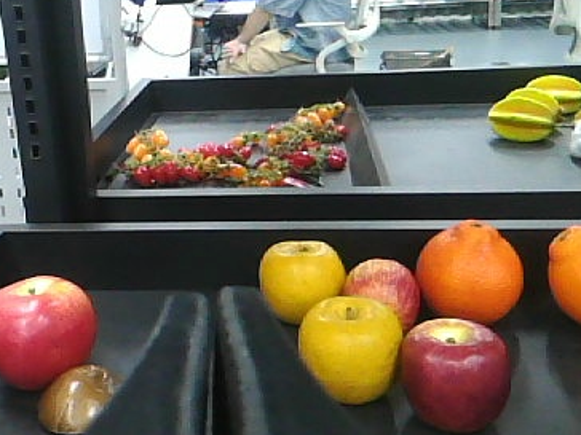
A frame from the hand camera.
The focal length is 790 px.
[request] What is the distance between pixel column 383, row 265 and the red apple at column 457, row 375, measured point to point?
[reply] roughly 16.9cm
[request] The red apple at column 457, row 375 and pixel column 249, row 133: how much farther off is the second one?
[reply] roughly 75.8cm
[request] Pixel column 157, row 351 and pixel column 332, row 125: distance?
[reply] roughly 130.0cm
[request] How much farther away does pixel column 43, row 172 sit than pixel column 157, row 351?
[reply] roughly 73.4cm
